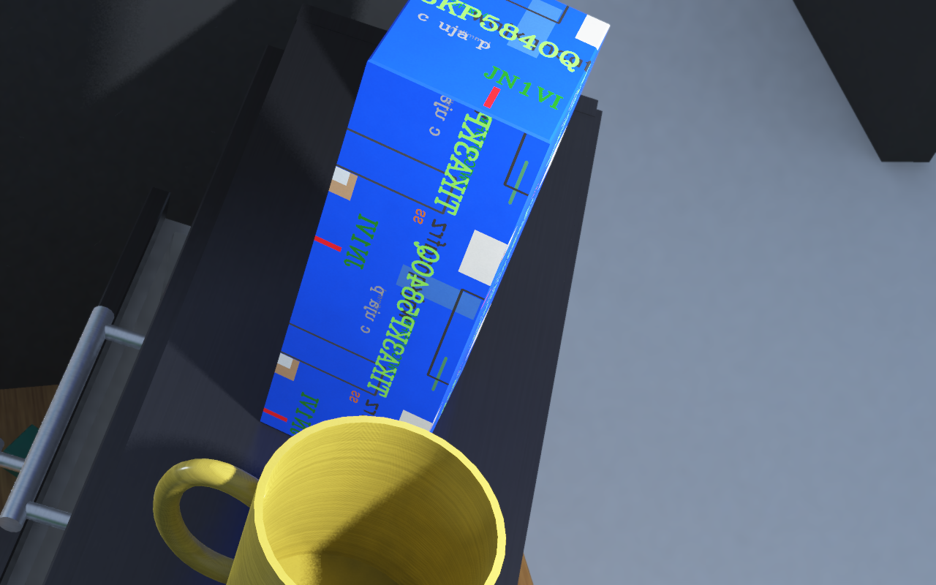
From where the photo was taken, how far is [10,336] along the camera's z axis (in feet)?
3.809

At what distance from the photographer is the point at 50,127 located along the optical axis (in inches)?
40.26

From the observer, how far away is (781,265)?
2618 millimetres

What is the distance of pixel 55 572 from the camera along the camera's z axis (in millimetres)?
677

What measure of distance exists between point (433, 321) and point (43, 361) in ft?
2.004

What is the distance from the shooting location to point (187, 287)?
79.1 centimetres

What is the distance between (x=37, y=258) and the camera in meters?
1.109

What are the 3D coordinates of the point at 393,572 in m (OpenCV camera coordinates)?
(-0.030, 0.113, 0.689)

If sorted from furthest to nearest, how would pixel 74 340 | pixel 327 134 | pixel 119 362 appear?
pixel 74 340
pixel 119 362
pixel 327 134

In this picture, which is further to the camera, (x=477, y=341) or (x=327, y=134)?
(x=327, y=134)

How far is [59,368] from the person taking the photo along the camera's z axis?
3.952ft

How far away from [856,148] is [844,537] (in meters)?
0.822

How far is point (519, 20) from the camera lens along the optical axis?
617 millimetres

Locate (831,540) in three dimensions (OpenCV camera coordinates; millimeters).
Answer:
(487, 333, 2282)

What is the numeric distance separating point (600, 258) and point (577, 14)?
189.8 cm

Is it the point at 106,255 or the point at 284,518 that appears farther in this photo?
the point at 106,255

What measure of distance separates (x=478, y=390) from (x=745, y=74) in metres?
2.229
